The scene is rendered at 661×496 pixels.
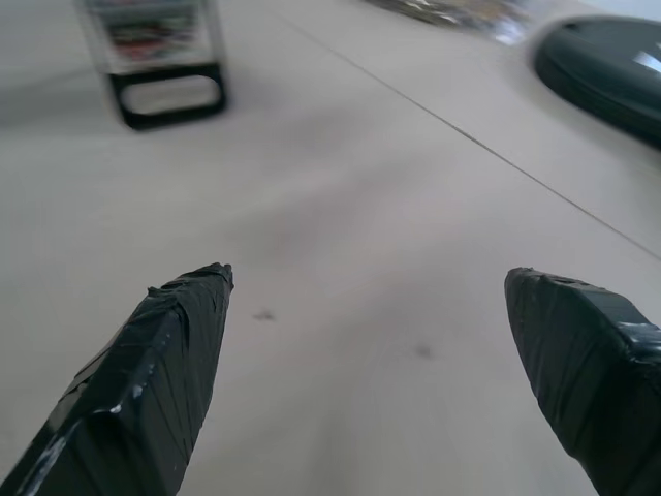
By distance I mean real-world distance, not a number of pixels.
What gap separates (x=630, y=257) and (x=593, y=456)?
0.201m

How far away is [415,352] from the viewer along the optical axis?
0.472 feet

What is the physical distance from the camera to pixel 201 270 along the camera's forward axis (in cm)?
9.6

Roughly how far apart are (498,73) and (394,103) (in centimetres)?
12.5

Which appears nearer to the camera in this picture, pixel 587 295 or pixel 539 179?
pixel 587 295

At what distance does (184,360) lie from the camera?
0.070 metres

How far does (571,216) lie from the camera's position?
245 mm

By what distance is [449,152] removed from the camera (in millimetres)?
284

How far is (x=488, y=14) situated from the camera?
0.418 m

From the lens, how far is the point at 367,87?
1.119 feet

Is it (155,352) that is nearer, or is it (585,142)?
(155,352)

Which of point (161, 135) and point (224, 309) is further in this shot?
point (161, 135)

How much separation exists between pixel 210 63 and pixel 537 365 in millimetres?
265

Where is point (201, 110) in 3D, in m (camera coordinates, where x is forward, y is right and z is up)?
(0.284, -0.086, 0.097)

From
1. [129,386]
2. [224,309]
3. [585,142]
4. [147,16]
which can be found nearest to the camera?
[129,386]

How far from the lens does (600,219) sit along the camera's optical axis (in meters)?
0.244

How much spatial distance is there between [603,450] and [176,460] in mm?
70

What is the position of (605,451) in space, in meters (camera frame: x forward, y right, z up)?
(0.065, 0.045, -0.033)

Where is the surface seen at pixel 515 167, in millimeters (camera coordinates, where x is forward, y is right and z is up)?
(276, 130, 55)

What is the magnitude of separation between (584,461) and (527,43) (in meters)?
0.454

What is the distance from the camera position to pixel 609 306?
70 mm

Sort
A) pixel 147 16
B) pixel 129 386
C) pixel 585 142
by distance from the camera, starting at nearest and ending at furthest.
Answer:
pixel 129 386 → pixel 147 16 → pixel 585 142
